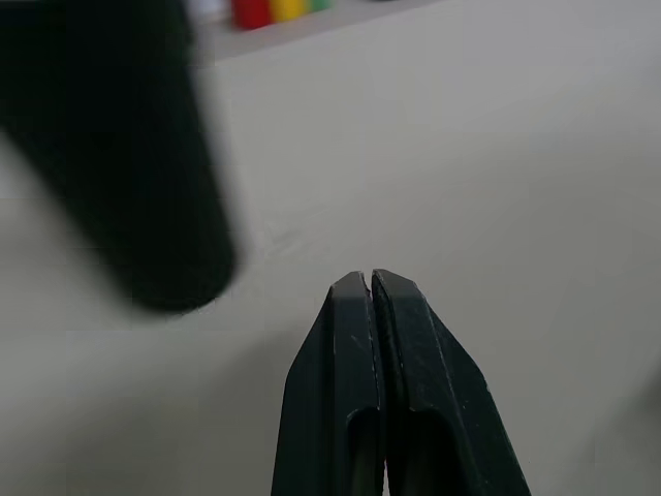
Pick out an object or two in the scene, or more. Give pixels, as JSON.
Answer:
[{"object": "cup", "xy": [134, 155]}]

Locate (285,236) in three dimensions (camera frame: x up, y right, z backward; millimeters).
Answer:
(7, -22, -199)

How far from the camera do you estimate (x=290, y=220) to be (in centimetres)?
20.6

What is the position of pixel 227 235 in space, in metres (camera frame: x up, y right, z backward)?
(0.007, -0.046, -0.183)

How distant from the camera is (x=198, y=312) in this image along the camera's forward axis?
6.69 inches

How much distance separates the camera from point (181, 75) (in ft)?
0.423

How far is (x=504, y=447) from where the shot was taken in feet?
0.182

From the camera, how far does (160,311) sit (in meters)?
0.171

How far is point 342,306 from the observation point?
0.073m

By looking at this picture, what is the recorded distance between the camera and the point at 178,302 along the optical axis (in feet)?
0.562

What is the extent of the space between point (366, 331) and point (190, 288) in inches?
4.78

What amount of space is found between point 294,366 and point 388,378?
0.015 metres

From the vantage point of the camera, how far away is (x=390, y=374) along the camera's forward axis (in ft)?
0.209
